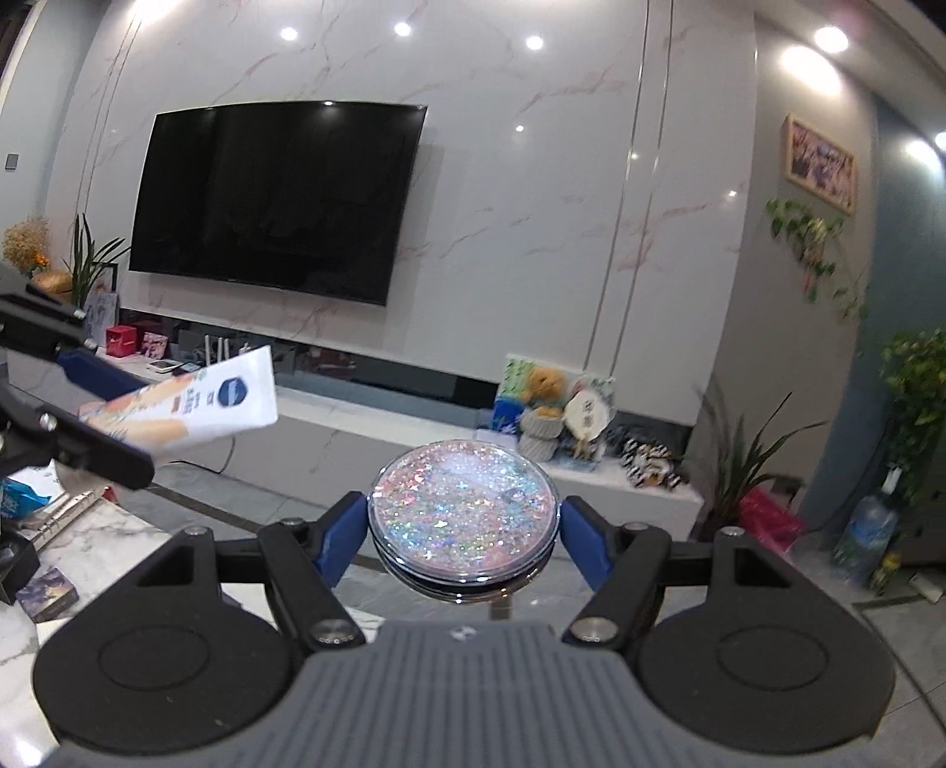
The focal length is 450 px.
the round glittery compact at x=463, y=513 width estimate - 0.063 m
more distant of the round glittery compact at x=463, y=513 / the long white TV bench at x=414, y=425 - the long white TV bench
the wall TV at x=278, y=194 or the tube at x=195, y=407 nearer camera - the tube
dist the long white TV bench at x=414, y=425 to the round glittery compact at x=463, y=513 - 1.403 m
